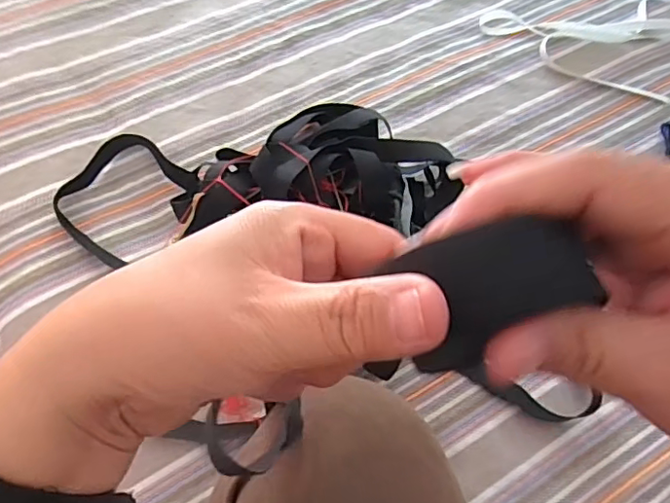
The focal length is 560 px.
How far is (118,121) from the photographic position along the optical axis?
66.3 cm

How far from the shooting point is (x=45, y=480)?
0.538 feet

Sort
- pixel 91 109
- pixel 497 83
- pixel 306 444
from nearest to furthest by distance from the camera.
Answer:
pixel 306 444 → pixel 91 109 → pixel 497 83

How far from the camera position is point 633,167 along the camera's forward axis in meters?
0.145

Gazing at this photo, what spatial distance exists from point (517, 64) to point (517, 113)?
78 millimetres

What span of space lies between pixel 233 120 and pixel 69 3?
0.294 metres

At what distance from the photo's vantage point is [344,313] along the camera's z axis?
15.1 cm

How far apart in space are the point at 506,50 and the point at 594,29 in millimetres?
136

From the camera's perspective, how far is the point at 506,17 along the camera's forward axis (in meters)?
0.774

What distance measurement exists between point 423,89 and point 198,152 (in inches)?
11.74

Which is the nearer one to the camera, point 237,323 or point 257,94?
point 237,323

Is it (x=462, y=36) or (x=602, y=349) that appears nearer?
(x=602, y=349)

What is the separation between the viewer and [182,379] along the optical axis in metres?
0.161

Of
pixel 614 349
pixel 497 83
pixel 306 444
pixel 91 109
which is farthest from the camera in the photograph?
pixel 497 83

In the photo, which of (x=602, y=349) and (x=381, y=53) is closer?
(x=602, y=349)

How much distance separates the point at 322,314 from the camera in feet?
0.501

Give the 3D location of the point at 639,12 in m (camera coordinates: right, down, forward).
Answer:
(0.433, -0.344, 0.821)

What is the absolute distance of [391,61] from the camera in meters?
0.743

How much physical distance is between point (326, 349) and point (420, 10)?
751mm

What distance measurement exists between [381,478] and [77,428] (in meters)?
0.240

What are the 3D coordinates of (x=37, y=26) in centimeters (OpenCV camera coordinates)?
(-39.0, -29.5, 70.0)

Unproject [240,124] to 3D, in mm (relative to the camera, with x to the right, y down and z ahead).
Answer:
(-120, -160, 692)

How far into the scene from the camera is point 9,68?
2.195 feet
